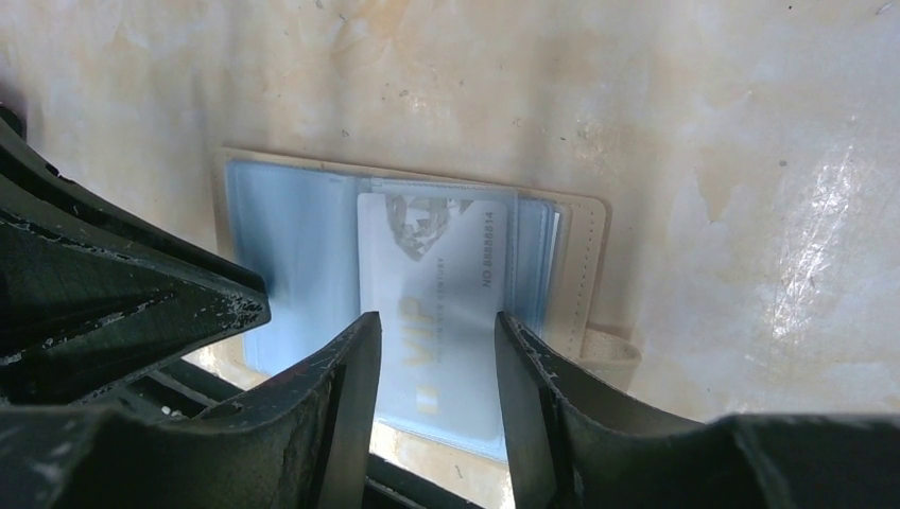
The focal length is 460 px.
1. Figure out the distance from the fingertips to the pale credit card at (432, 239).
approximately 2.7 cm
